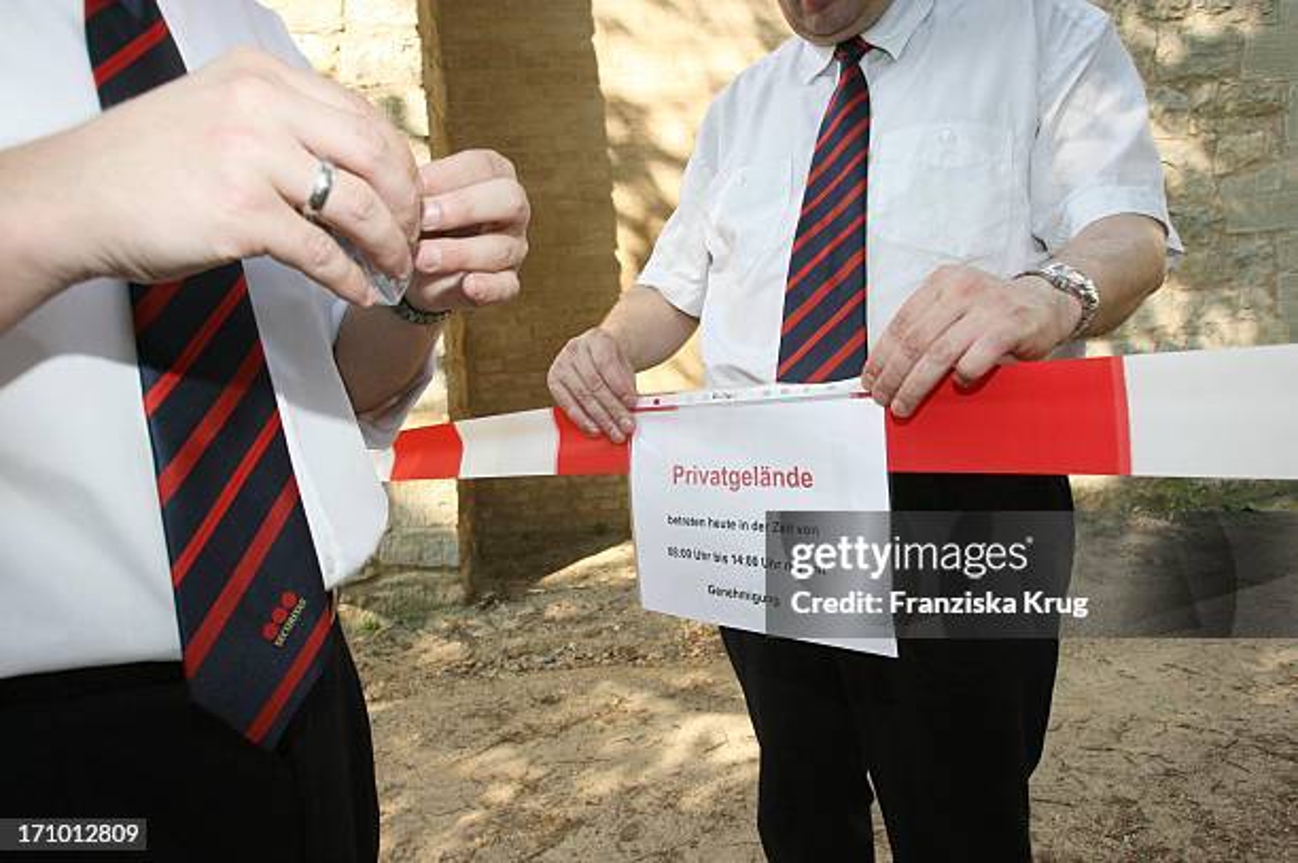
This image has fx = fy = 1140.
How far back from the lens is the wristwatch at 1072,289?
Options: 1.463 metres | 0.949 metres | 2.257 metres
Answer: 0.949 metres
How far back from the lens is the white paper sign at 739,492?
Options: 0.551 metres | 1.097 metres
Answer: 1.097 metres
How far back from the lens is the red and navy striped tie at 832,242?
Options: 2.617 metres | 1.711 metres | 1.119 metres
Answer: 1.119 metres
